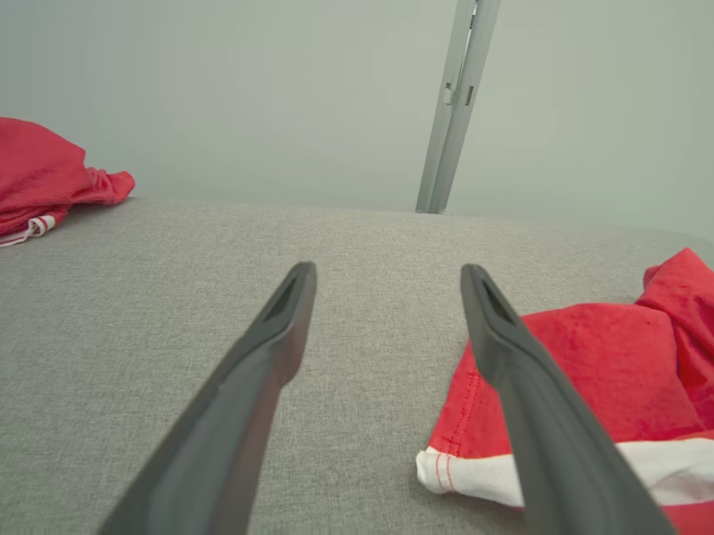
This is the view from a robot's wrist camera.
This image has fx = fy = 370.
Prompt: The garment at 641,371 is how far from point 494,175? I need it in cm. Answer in a sentence.
Response: The estimated distance from the garment at 641,371 to point 494,175 is 65.1 cm.

Prompt: Point 83,360 is how far from point 170,186? I need it in cm. Answer in a sentence.
Response: The estimated distance from point 83,360 to point 170,186 is 55.9 cm.

Prompt: Point 542,33 is how far from point 117,364? I need it in cm. Answer in a sentence.
Response: The estimated distance from point 542,33 to point 117,364 is 79.3 cm.

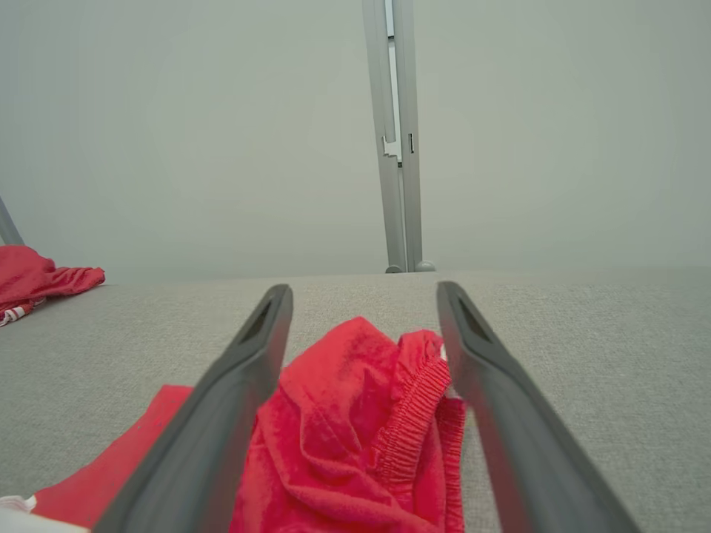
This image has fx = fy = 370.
Prompt: Point 430,191 is how far from point 556,388? I need it in cm. Answer in a sentence.
Response: The estimated distance from point 430,191 to point 556,388 is 49.7 cm.

Prompt: Point 138,391 is how far from the bunched garment at 351,414? I need it in cm. Answer in a sentence.
Response: The estimated distance from point 138,391 to the bunched garment at 351,414 is 22.5 cm.

Prompt: Point 414,291 is how far from point 278,106? I need it in cm. Answer in a sentence.
Response: The estimated distance from point 414,291 to point 278,106 is 46.7 cm.

